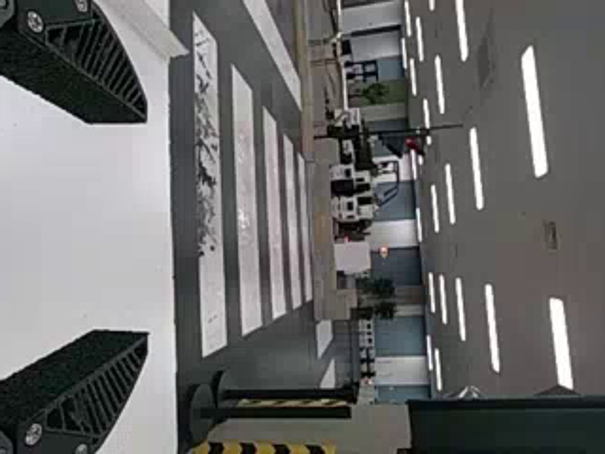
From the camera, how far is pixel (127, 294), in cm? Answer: 57.2cm
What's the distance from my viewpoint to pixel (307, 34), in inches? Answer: 280.6in
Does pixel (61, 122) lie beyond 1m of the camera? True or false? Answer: false
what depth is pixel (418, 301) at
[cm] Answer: 1545.5cm
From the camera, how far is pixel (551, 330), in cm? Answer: 401.9cm
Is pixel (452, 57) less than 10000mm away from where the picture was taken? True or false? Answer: true
